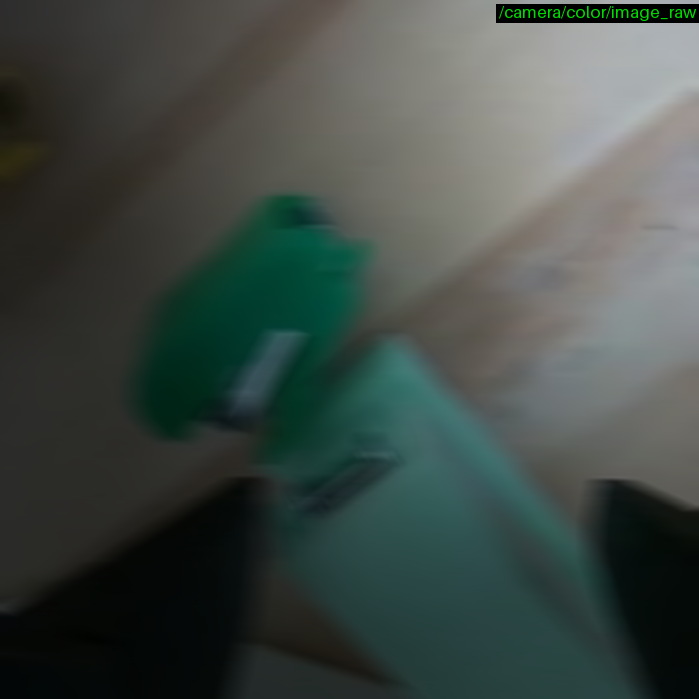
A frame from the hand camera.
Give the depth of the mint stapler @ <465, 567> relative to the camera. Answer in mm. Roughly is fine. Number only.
95
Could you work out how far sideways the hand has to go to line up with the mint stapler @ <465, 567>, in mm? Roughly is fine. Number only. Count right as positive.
5
